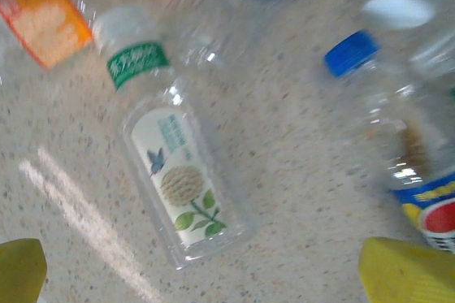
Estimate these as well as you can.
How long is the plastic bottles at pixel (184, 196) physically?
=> 15.8 centimeters
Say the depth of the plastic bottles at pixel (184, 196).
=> 17.6 centimeters
